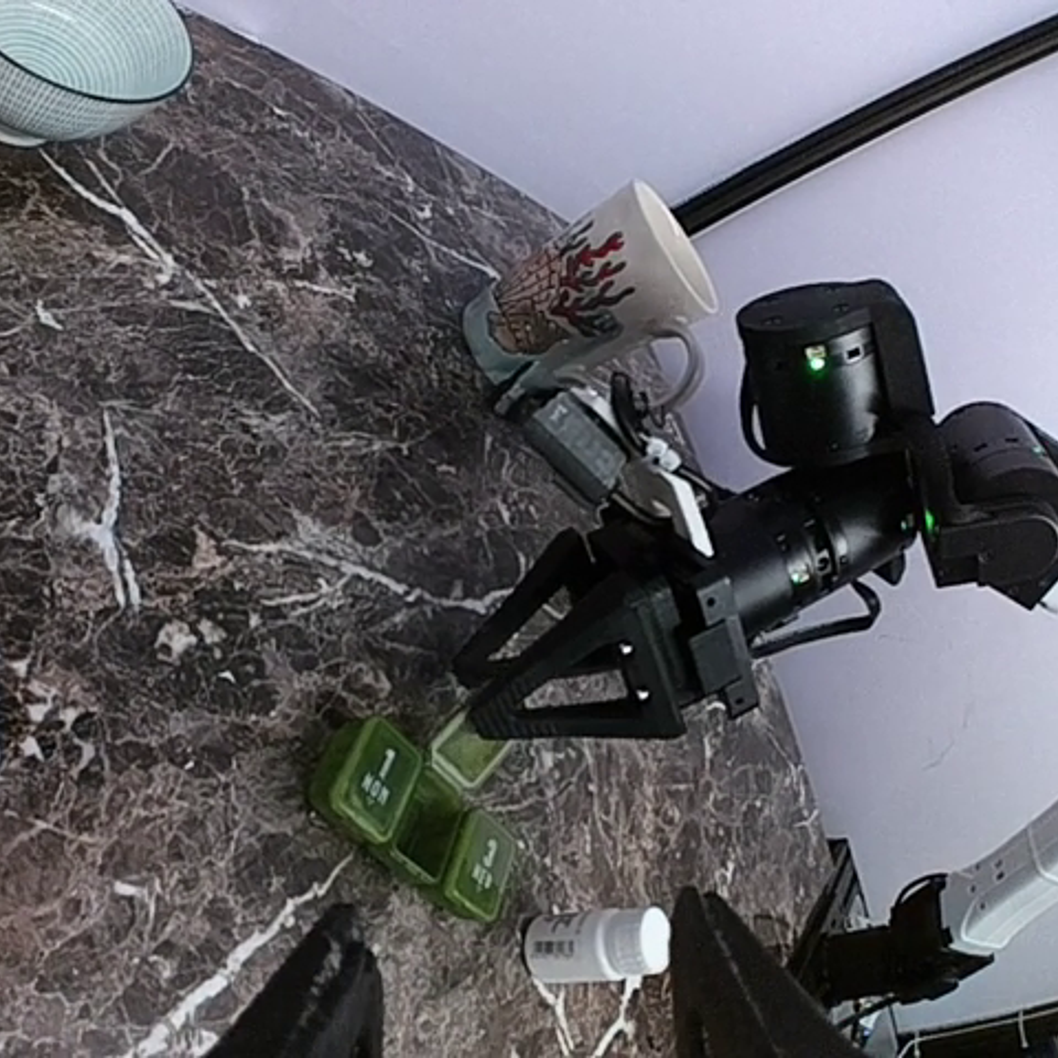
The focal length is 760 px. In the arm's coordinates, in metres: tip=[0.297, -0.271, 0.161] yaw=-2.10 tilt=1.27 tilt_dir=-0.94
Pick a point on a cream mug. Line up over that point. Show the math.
Cream mug: at (585, 278)
Spot straight below the gripper: (96, 938)
Gap right in the image ≈ 0.127 m
Gap up in the image ≈ 0.347 m
Image right, in the arm's axes = (cos(yaw), sin(yaw)) = (cos(-2.10), sin(-2.10)) = (-0.505, -0.863)
Image up, in the arm's axes = (-sin(yaw), cos(yaw)) = (0.863, -0.505)
Move = gap right × image right + gap up × image up = 0.127 × (-0.505, -0.863) + 0.347 × (0.863, -0.505) = (0.235, -0.285) m
Target = tip + move = (0.297, -0.271) + (0.235, -0.285) = (0.532, -0.556) m
Distance to move = √(0.235² + (-0.285)²) = 0.369 m
Lined up before the move (within 0.02 m)? 0.369 ≥ 0.02, so no
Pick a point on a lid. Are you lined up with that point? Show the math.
Lid: at (466, 754)
Spot straight below the gripper: (96, 938)
Gap right in the image ≈ 0.120 m
Gap up in the image ≈ 0.091 m
Image right, in the arm's axes = (cos(yaw), sin(yaw)) = (cos(-2.10), sin(-2.10)) = (-0.505, -0.863)
Image up, in the arm's axes = (-sin(yaw), cos(yaw)) = (0.863, -0.505)
Move = gap right × image right + gap up × image up = 0.120 × (-0.505, -0.863) + 0.091 × (0.863, -0.505) = (0.018, -0.150) m
Target = tip + move = (0.297, -0.271) + (0.018, -0.150) = (0.315, -0.421) m
Distance to move = √(0.018² + (-0.150)²) = 0.151 m
Lined up (within 0.02 m)? 0.151 ≥ 0.02, so no
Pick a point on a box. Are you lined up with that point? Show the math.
Box: at (477, 867)
Spot straight below the gripper: (96, 938)
Gap right in the image ≈ 0.130 m
Gap up in the image ≈ 0.048 m
Image right, in the arm's axes = (cos(yaw), sin(yaw)) = (cos(-2.10), sin(-2.10)) = (-0.505, -0.863)
Image up, in the arm's axes = (-sin(yaw), cos(yaw)) = (0.863, -0.505)
Move = gap right × image right + gap up × image up = 0.130 × (-0.505, -0.863) + 0.048 × (0.863, -0.505) = (-0.024, -0.136) m
Target = tip + move = (0.297, -0.271) + (-0.024, -0.136) = (0.273, -0.407) m
Distance to move = √((-0.024)² + (-0.136)²) = 0.138 m
Lined up (within 0.02 m)? 0.138 ≥ 0.02, so no
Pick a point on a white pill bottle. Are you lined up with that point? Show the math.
White pill bottle: at (598, 944)
Spot straight below the gripper: (96, 938)
Gap right in the image ≈ 0.189 m
Gap up in the image ≈ 0.021 m
Image right, in the arm's axes = (cos(yaw), sin(yaw)) = (cos(-2.10), sin(-2.10)) = (-0.505, -0.863)
Image up, in the arm's axes = (-sin(yaw), cos(yaw)) = (0.863, -0.505)
Move = gap right × image right + gap up × image up = 0.189 × (-0.505, -0.863) + 0.021 × (0.863, -0.505) = (-0.077, -0.174) m
Target = tip + move = (0.297, -0.271) + (-0.077, -0.174) = (0.220, -0.445) m
Distance to move = √((-0.077)² + (-0.174)²) = 0.190 m
Lined up (within 0.02 m)? 0.190 ≥ 0.02, so no
